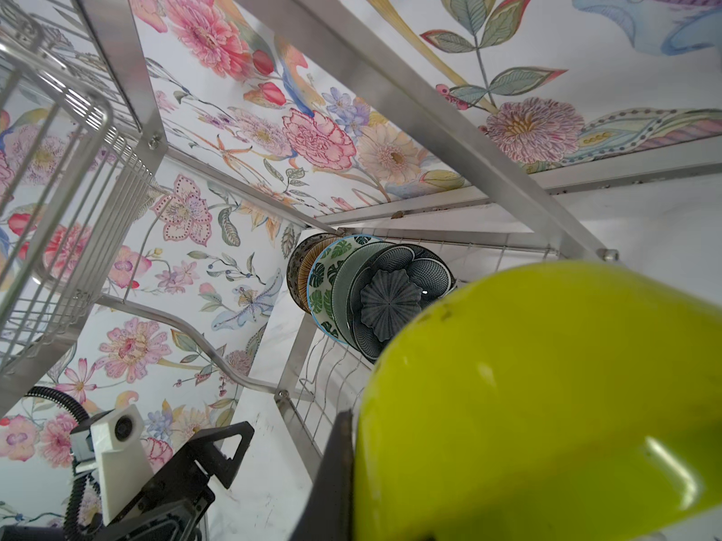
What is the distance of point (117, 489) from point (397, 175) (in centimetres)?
47.2

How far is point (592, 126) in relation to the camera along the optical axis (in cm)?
26.7

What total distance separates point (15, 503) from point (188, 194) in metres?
0.751

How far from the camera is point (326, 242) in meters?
0.400

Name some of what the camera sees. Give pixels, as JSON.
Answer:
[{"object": "lime green bowl", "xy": [592, 398]}]

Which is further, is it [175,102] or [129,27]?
[175,102]

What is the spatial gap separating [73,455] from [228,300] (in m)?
0.601

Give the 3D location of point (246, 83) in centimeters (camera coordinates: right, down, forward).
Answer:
(-15.2, -23.3, 39.4)

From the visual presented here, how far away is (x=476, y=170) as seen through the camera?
0.439ft

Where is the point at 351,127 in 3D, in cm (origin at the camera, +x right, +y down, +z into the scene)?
(-1.3, -18.0, 40.1)

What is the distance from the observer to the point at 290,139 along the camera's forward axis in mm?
499

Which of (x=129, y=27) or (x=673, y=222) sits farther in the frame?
(x=673, y=222)

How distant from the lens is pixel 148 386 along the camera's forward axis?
792mm

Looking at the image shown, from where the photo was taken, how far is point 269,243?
911mm

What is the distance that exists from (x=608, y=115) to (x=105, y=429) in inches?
20.11

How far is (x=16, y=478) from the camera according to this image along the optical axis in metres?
0.680

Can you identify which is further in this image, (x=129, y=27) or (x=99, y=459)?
(x=99, y=459)

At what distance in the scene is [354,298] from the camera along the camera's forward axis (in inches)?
11.76
